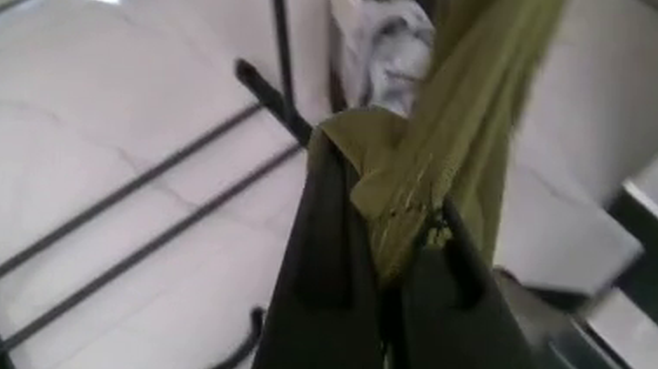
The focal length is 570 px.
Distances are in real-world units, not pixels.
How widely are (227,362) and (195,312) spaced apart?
0.112m

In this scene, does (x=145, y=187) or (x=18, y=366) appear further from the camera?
(x=145, y=187)

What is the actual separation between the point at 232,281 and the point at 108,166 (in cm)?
38.4

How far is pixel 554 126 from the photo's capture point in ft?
4.033

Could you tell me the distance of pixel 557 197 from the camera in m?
1.148

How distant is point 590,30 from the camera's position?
135.9 cm

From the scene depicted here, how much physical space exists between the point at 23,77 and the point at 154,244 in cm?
57.1

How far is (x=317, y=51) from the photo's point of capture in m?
1.337

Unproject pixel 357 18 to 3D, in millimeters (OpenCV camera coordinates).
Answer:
(39, -228, 760)

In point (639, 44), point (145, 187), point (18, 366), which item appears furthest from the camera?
point (639, 44)

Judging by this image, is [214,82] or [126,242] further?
[214,82]

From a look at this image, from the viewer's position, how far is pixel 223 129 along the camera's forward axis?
4.002 ft

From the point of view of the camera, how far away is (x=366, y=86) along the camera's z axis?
0.756 meters

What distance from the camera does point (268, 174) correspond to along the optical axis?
46.28 inches

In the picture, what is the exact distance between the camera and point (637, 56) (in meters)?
1.320

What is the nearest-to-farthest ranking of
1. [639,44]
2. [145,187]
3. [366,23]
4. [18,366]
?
1. [366,23]
2. [18,366]
3. [145,187]
4. [639,44]

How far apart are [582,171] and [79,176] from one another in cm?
105.3

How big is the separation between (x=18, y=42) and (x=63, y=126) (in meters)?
0.304

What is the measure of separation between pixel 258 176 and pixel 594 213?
0.677m

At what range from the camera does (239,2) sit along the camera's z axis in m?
1.421

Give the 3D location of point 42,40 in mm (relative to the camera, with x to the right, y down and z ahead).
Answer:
(-712, -357, 1356)

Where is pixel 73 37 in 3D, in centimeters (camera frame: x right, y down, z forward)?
(-63.4, -36.6, 136.0)

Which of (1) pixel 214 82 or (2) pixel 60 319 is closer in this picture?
(2) pixel 60 319
